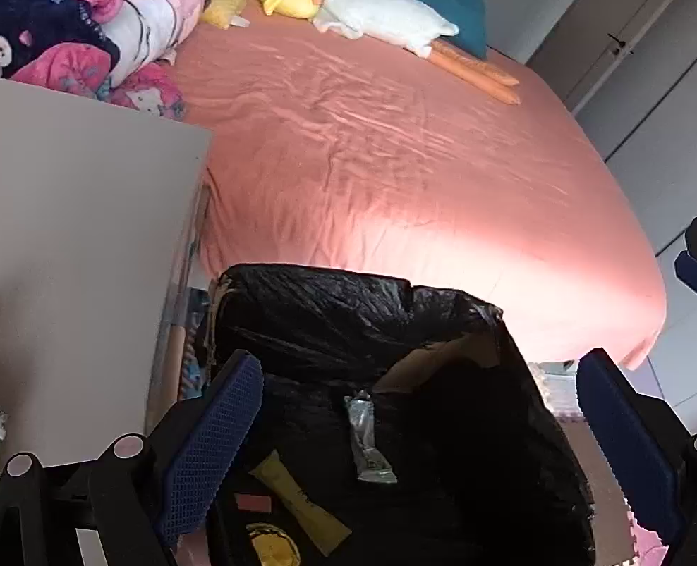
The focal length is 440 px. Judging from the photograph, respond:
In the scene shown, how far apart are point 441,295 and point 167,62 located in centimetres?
75.9

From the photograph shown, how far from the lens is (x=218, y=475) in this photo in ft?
0.315

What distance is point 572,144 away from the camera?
60.30 inches

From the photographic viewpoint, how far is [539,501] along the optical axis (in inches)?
15.32

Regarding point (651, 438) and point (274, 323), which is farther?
point (274, 323)

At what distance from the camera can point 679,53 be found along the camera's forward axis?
1.650 meters

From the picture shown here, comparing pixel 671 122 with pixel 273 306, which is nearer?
pixel 273 306

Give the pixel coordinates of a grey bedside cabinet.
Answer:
(16, 223)

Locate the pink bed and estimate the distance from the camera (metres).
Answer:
(391, 168), 0.936 metres

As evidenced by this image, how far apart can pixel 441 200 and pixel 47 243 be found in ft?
2.754

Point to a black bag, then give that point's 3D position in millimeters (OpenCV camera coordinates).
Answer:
[348, 296], at (0, 14, 444)

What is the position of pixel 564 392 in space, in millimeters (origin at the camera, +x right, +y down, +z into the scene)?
(764, 411, 1400)

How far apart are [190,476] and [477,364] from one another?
46.0cm

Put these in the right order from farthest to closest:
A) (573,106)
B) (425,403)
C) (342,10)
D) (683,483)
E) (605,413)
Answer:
(573,106)
(342,10)
(425,403)
(605,413)
(683,483)

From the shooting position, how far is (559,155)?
1380 millimetres

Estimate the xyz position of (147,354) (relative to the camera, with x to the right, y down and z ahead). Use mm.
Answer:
(-115, 41, 225)

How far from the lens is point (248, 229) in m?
0.805

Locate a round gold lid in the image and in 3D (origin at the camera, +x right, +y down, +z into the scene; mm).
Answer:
[272, 555], at (-92, 289, 395)

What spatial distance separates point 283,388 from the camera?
0.526 meters

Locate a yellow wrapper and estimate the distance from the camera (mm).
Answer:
[300, 500], 455 mm

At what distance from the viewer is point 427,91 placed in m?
1.245

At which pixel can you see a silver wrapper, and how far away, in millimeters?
(366, 442), 533 millimeters

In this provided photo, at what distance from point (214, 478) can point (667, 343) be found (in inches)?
89.53
